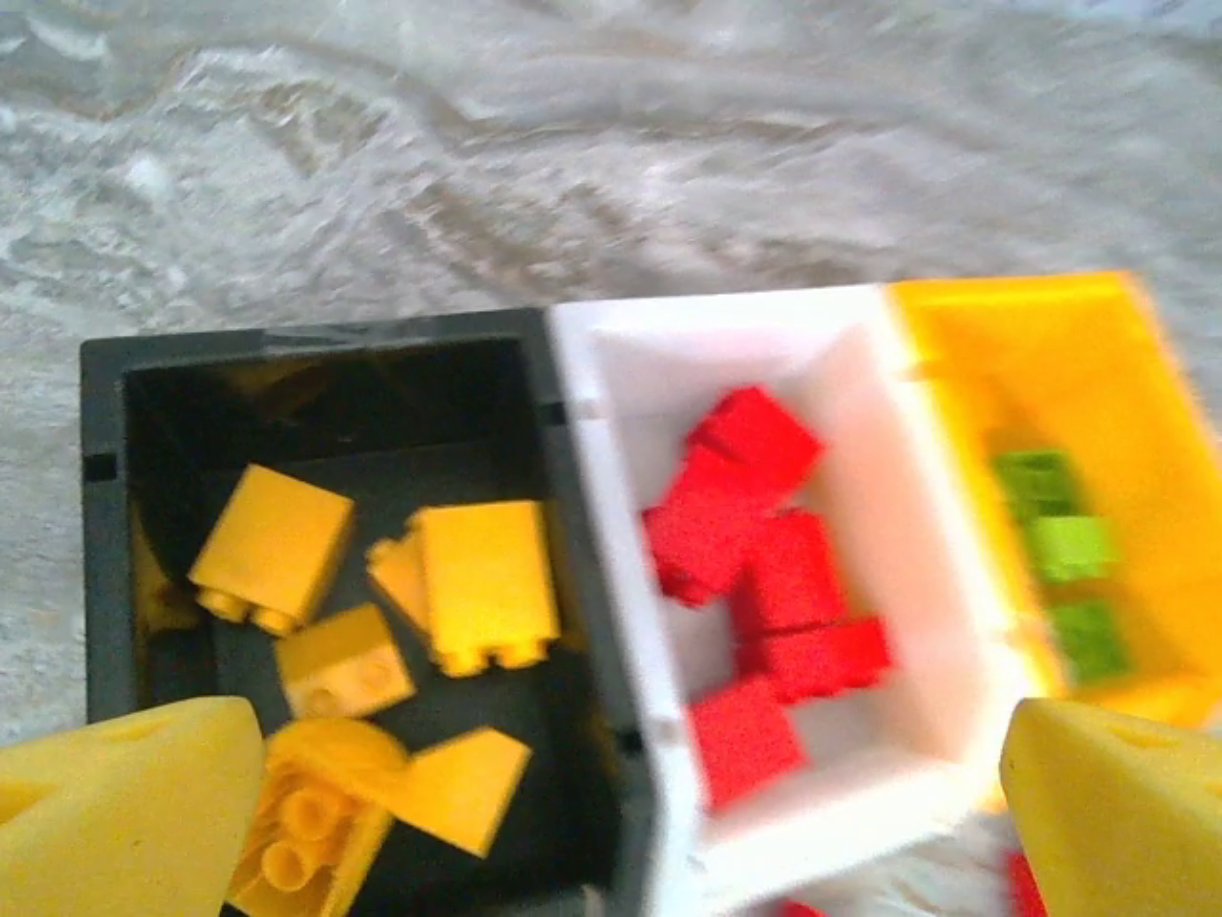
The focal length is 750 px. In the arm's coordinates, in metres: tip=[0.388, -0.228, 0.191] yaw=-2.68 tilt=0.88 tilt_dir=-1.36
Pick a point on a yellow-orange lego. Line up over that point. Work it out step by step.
Yellow-orange lego: at (270, 558)
Spot straight below the gripper: (497, 761)
Error right in the image ≈ -0.070 m
Error up in the image ≈ 0.055 m
Image right, in the arm's axes = (cos(yaw), sin(yaw)) = (cos(-2.68), sin(-2.68)) = (-0.895, -0.445)
Image up, in the arm's axes = (-sin(yaw), cos(yaw)) = (0.445, -0.895)
Move = error right × image right + error up × image up = -0.070 × (-0.895, -0.445) + 0.055 × (0.445, -0.895) = (0.087, -0.018) m
Target = tip + move = (0.388, -0.228) + (0.087, -0.018) = (0.475, -0.246) m
Distance to move = √(0.087² + (-0.018)²) = 0.089 m
Lined up already (within 0.02 m)? 0.089 ≥ 0.02, so no
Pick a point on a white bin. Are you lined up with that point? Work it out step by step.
White bin: at (902, 749)
Spot straight below the gripper: (497, 761)
Error right in the image ≈ 0.145 m
Error up in the image ≈ 0.004 m
Image right, in the arm's axes = (cos(yaw), sin(yaw)) = (cos(-2.68), sin(-2.68)) = (-0.895, -0.445)
Image up, in the arm's axes = (-sin(yaw), cos(yaw)) = (0.445, -0.895)
Move = error right × image right + error up × image up = 0.145 × (-0.895, -0.445) + 0.004 × (0.445, -0.895) = (-0.128, -0.068) m
Target = tip + move = (0.388, -0.228) + (-0.128, -0.068) = (0.260, -0.296) m
Distance to move = √((-0.128)² + (-0.068)²) = 0.145 m
Lined up (within 0.02 m)? 0.145 ≥ 0.02, so no
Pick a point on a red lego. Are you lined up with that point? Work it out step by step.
Red lego: at (745, 734)
Spot straight below the gripper: (497, 761)
Error right in the image ≈ 0.079 m
Error up in the image ≈ 0.009 m
Image right, in the arm's axes = (cos(yaw), sin(yaw)) = (cos(-2.68), sin(-2.68)) = (-0.895, -0.445)
Image up, in the arm's axes = (-sin(yaw), cos(yaw)) = (0.445, -0.895)
Move = error right × image right + error up × image up = 0.079 × (-0.895, -0.445) + 0.009 × (0.445, -0.895) = (-0.067, -0.043) m
Target = tip + move = (0.388, -0.228) + (-0.067, -0.043) = (0.321, -0.271) m
Distance to move = √((-0.067)² + (-0.043)²) = 0.080 m
Lined up (within 0.02 m)? 0.080 ≥ 0.02, so no
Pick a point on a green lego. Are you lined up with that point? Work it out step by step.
Green lego: at (1083, 625)
Spot straight below the gripper: (497, 761)
Error right in the image ≈ 0.246 m
Error up in the image ≈ 0.054 m
Image right, in the arm's axes = (cos(yaw), sin(yaw)) = (cos(-2.68), sin(-2.68)) = (-0.895, -0.445)
Image up, in the arm's axes = (-sin(yaw), cos(yaw)) = (0.445, -0.895)
Move = error right × image right + error up × image up = 0.246 × (-0.895, -0.445) + 0.054 × (0.445, -0.895) = (-0.196, -0.158) m
Target = tip + move = (0.388, -0.228) + (-0.196, -0.158) = (0.192, -0.386) m
Distance to move = √((-0.196)² + (-0.158)²) = 0.252 m
Lined up (within 0.02 m)? 0.252 ≥ 0.02, so no
